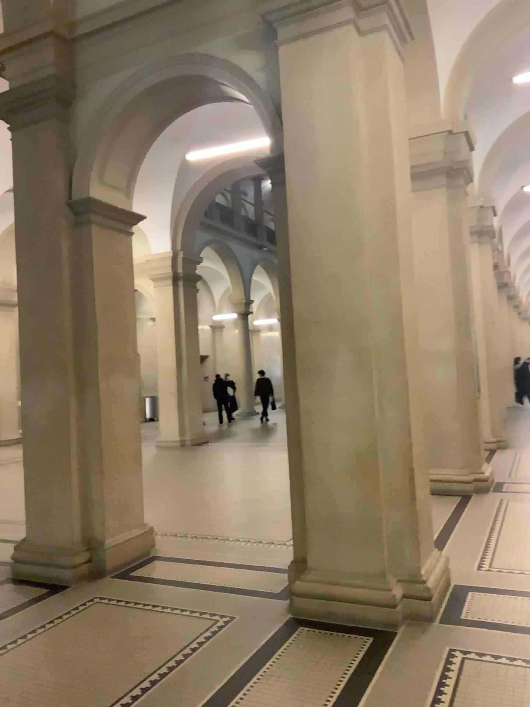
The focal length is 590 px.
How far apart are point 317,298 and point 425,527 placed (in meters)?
1.71

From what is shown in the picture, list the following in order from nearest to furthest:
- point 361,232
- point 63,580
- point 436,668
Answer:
point 436,668, point 361,232, point 63,580

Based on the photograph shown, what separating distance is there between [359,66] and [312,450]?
2649mm

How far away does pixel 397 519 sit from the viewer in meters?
3.89

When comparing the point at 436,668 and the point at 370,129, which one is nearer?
the point at 436,668

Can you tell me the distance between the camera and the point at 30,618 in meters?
3.96

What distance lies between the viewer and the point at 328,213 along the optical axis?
13.0 feet

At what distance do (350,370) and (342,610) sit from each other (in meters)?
1.53

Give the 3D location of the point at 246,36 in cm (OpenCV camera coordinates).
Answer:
(-14, -236, 448)

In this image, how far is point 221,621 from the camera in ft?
12.5

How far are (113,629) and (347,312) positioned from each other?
2.55m

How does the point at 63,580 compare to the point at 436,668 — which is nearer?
the point at 436,668

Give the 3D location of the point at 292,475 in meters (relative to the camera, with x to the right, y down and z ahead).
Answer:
(0.20, 0.88, 4.02)

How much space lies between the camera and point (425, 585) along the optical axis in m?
3.91

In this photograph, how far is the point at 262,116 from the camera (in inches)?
173

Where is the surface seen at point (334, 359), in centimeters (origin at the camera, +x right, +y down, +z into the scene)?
(47, 9, 395)

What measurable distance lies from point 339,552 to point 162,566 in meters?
1.72

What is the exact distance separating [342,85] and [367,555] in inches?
123

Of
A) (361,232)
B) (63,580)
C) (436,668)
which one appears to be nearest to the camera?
(436,668)

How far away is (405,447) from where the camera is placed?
3.94 m

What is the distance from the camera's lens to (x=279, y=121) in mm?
4285

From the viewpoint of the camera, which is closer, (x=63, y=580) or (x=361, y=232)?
(x=361, y=232)

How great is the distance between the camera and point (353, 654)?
333 cm
